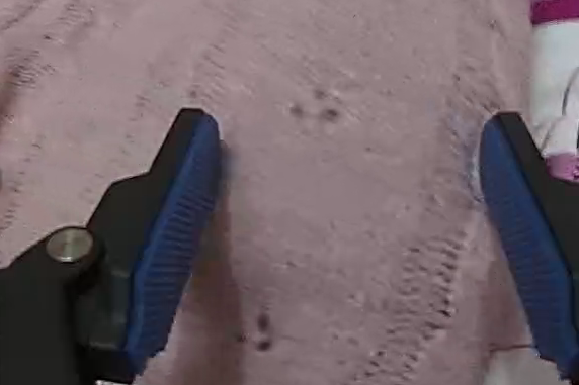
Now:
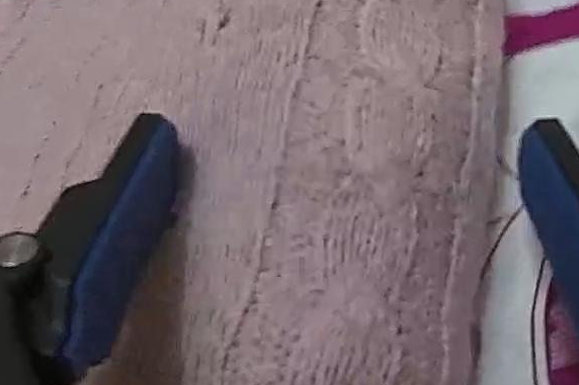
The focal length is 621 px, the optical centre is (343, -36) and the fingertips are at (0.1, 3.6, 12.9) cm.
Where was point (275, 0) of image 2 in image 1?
out of view
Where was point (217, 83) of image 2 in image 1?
[256, 63]
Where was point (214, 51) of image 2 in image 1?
[252, 34]
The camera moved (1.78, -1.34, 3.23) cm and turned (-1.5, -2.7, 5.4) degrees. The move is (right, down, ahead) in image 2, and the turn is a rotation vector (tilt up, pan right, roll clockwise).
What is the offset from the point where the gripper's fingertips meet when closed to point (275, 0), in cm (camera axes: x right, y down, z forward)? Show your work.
Match in image 1: out of view, so can't triangulate
Depth by eye ≈ 15.2 cm
Right of the camera = (x - centre x) * depth / focal length = (275 - 343) * 15.2 / 621 = -1.7 cm
Down from the camera = (y - centre y) * depth / focal length = (0 - (-36)) * 15.2 / 621 = 0.9 cm
Offset = (right, down, depth) - fingertips = (-1.7, 0.9, 15.2) - (0.1, 3.6, 12.9) = (-1.8, -2.7, 2.3) cm
Between the fingers? no
